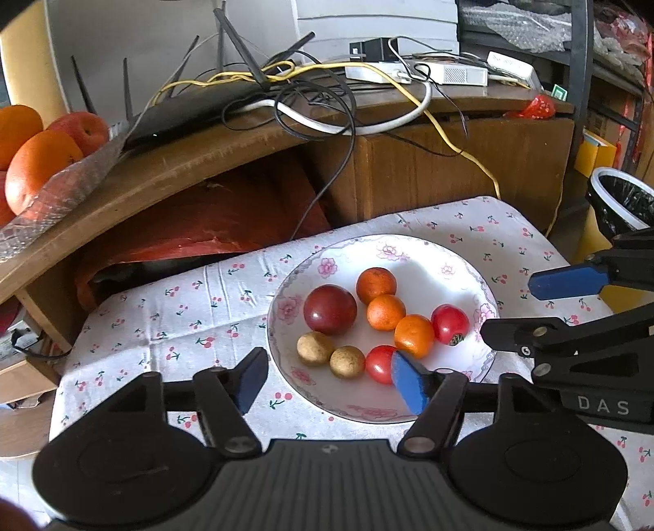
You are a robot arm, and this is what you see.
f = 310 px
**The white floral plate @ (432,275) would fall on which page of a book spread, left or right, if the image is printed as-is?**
right

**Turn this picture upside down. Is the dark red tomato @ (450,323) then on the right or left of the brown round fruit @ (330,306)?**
left

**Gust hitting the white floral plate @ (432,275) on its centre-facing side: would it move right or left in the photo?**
right

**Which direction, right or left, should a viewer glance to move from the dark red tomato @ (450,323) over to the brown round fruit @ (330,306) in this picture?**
left

